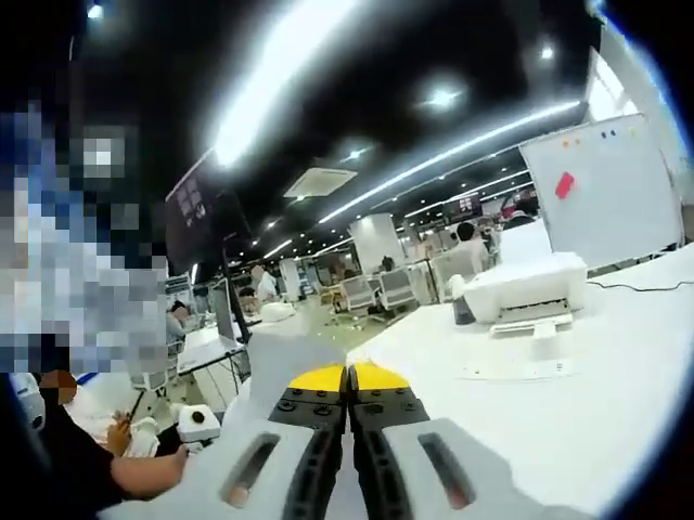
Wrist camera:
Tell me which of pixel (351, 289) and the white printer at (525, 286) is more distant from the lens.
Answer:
pixel (351, 289)
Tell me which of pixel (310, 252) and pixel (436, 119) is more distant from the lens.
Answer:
pixel (310, 252)
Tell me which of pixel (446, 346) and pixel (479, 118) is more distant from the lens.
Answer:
pixel (479, 118)
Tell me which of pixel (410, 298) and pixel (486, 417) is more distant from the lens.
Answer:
pixel (410, 298)
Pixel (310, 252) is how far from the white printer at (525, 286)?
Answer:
about 4.76 m
